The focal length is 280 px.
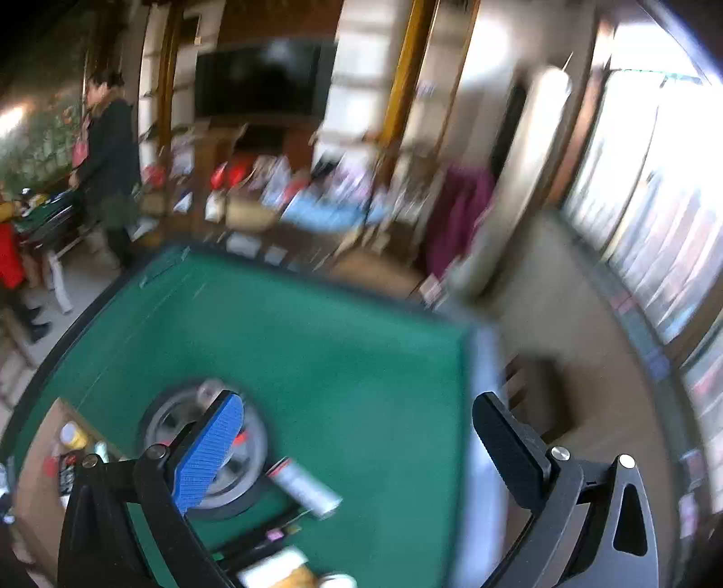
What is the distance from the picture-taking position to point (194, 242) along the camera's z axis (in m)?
0.674

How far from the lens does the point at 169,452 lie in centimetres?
6.3

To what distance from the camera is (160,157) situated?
1.958m

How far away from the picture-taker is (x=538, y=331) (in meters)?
1.238

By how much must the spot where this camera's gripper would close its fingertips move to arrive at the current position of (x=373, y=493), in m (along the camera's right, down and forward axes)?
(0.023, 0.222, 0.207)

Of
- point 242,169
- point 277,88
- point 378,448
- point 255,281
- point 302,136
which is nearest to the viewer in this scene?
point 378,448

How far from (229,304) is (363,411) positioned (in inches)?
13.72

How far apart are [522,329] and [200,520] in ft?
5.371

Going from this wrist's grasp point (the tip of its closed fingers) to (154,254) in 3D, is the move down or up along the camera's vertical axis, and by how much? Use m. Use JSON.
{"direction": "up", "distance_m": 0.194}

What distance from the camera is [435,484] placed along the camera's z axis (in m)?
0.356

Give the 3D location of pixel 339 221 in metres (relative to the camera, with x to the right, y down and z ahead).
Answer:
(-0.115, -0.603, 1.781)

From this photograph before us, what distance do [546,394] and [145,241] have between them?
6.418 feet

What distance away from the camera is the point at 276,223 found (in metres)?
1.722

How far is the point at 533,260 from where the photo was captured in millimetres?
1415

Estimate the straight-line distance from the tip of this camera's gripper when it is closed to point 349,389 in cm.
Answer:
34.3

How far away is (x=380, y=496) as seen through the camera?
334 millimetres

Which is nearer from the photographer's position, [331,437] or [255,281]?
[331,437]

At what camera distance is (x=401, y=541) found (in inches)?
11.22

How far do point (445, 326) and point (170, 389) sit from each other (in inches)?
22.56

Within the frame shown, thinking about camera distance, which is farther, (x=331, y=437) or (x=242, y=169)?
(x=242, y=169)

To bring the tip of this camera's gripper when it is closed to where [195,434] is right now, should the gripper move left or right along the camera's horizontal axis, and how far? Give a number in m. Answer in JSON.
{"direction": "left", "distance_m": 0.054}

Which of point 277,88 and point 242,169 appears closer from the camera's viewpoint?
point 277,88

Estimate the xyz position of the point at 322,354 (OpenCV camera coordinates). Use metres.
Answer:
(-0.063, 0.078, 0.500)

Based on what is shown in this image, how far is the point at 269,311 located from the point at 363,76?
190.1cm

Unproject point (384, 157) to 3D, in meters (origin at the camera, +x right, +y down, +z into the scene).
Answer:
(0.198, -1.117, 1.784)

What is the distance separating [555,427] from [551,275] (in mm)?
839

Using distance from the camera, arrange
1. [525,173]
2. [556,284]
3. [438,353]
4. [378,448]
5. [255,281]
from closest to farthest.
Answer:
[378,448] → [438,353] → [255,281] → [556,284] → [525,173]
